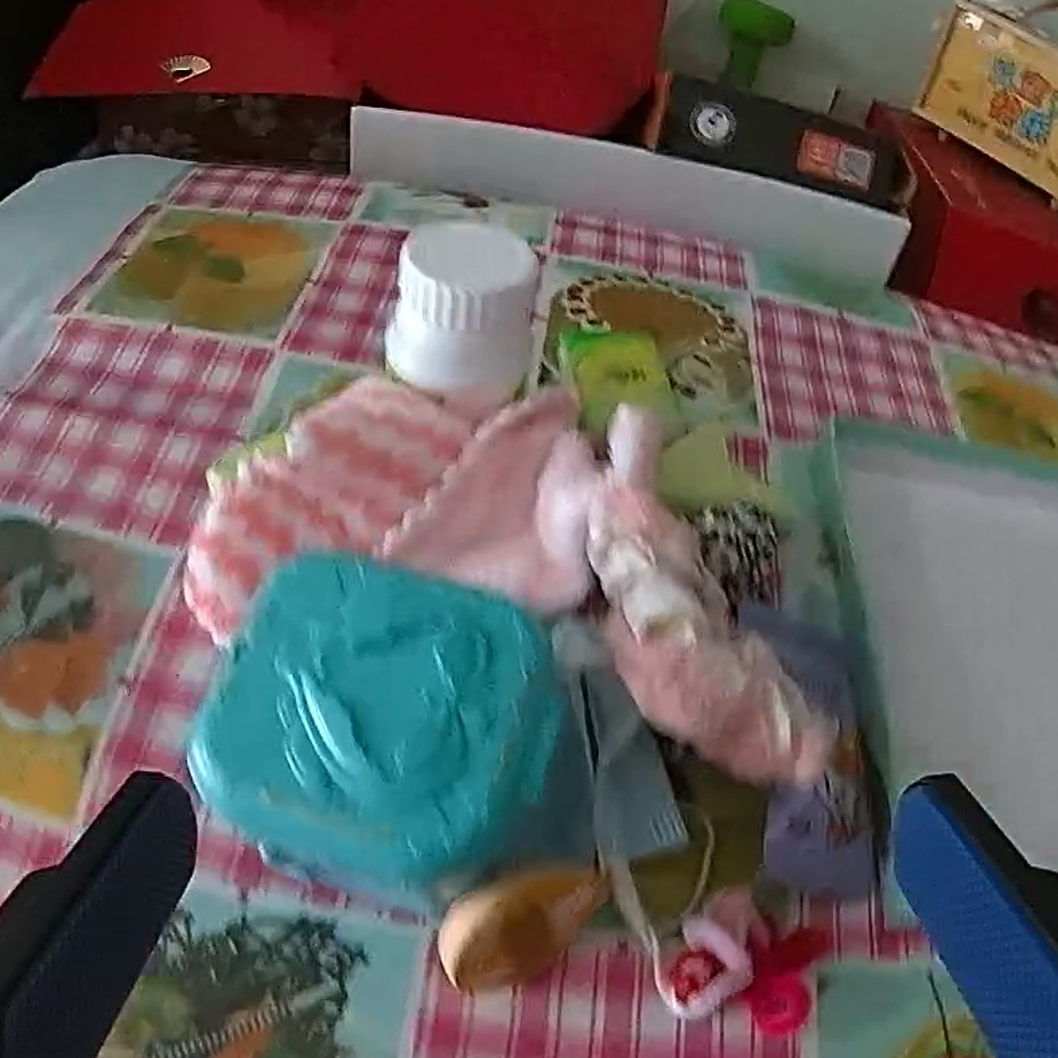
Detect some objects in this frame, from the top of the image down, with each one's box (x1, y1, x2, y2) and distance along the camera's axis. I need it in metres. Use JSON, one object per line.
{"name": "white tray", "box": [350, 106, 910, 289], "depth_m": 0.545}
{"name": "white plastic bottle", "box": [385, 222, 540, 415], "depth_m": 0.292}
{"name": "pink striped cloth", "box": [184, 378, 599, 645], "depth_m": 0.313}
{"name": "pink plush toy", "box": [586, 404, 837, 785], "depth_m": 0.221}
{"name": "teal plastic box", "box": [188, 553, 592, 911], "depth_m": 0.189}

